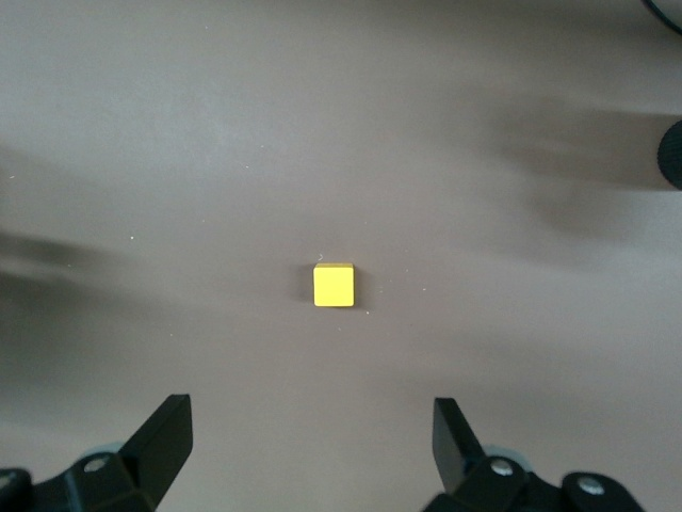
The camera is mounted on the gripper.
**Question:** Confirm or deny: the yellow block is wider than 0.03 m.
(A) No
(B) Yes
**Answer:** B

**Question:** What distance separates the yellow block from the camera?
(A) 0.51 m
(B) 0.24 m
**Answer:** A

